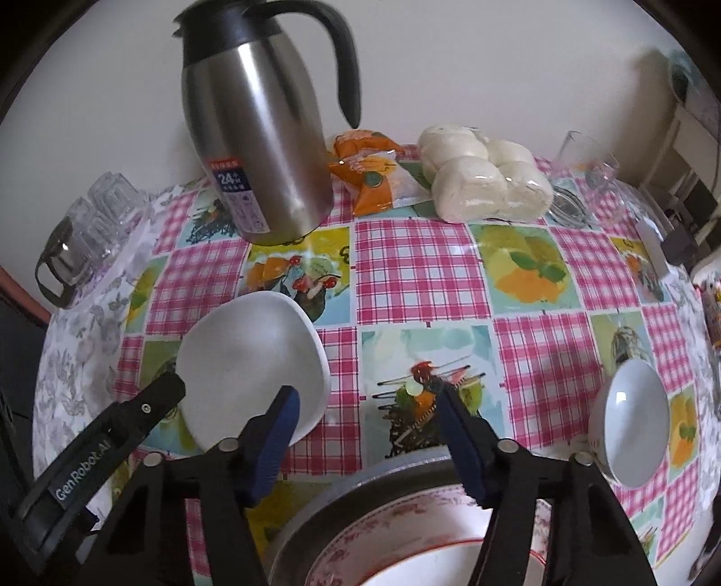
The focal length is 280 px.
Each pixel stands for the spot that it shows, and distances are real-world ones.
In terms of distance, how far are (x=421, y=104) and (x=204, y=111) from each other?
30.9 centimetres

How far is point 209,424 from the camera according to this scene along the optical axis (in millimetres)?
159

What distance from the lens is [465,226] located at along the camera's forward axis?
0.282 meters

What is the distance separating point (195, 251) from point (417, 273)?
0.268 metres

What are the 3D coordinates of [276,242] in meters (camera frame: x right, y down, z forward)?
(-0.097, -0.081, 0.283)

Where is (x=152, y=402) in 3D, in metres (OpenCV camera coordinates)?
(-0.110, 0.044, 0.108)

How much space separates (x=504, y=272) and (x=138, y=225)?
20.99 inches

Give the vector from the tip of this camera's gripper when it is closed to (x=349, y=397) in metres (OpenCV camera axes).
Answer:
(-0.014, 0.027, 0.084)

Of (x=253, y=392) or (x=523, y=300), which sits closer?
(x=253, y=392)

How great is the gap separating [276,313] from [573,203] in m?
0.366

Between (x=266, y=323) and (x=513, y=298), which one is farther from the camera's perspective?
(x=513, y=298)

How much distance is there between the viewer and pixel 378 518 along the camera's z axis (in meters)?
0.128

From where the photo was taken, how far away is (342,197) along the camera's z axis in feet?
1.032

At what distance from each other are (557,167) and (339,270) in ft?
0.993

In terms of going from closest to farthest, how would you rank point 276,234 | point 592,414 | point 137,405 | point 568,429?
point 137,405
point 592,414
point 568,429
point 276,234

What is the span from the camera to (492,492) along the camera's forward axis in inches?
2.35

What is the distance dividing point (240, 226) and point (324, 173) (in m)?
0.107

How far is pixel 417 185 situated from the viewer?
27.7cm

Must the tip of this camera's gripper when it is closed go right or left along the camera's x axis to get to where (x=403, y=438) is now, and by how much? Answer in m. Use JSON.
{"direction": "right", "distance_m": 0.028}

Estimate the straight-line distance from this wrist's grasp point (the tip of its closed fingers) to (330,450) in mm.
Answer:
97

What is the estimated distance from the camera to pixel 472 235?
27.4cm

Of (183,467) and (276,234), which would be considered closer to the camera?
(183,467)

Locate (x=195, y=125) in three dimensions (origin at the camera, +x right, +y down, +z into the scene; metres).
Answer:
(-0.143, -0.161, 0.158)

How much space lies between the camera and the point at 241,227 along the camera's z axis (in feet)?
0.883

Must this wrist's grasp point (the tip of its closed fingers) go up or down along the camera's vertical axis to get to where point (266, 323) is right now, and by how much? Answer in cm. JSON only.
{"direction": "up", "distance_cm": 3.2}

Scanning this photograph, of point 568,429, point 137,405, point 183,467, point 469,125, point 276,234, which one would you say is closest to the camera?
point 183,467

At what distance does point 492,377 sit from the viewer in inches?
8.37
